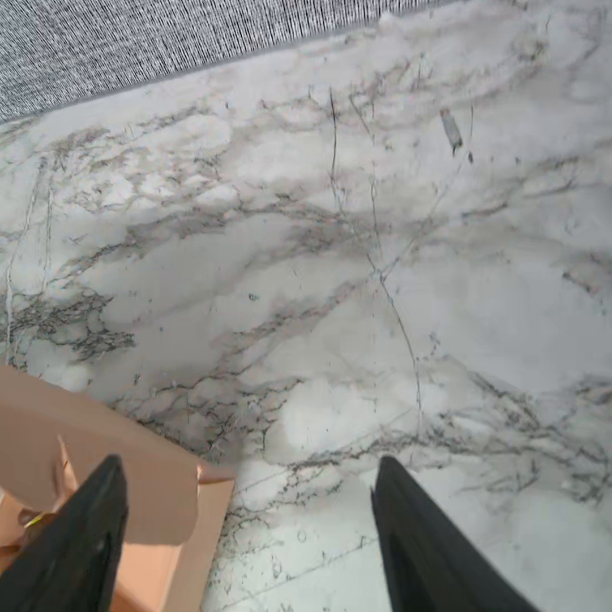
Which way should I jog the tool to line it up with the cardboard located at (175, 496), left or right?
left

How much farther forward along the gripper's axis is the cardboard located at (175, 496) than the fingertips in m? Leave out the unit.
0.065

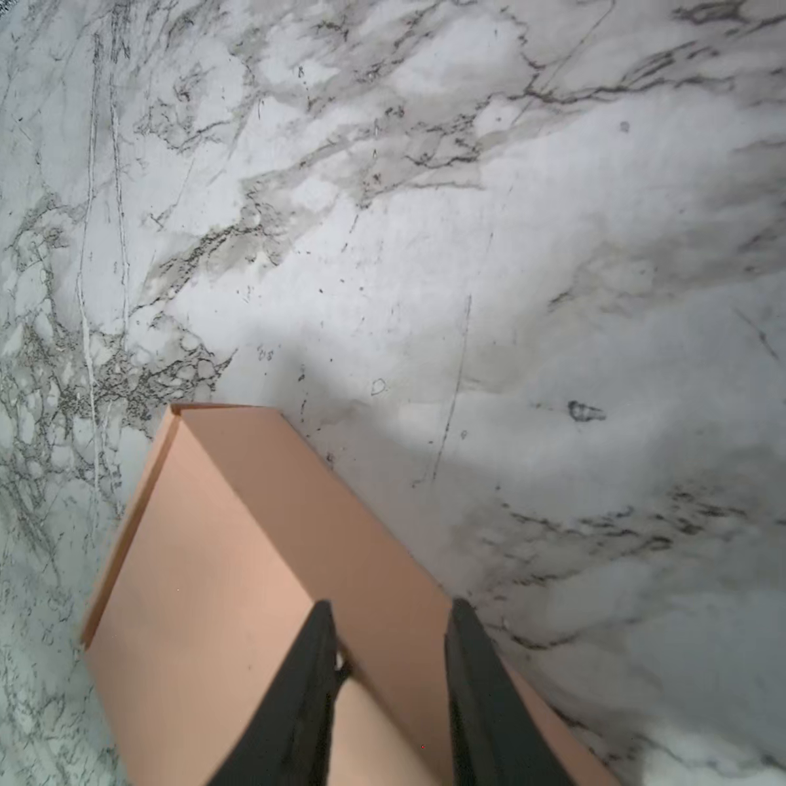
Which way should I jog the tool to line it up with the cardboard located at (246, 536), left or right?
left

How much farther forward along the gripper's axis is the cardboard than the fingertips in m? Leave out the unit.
0.020

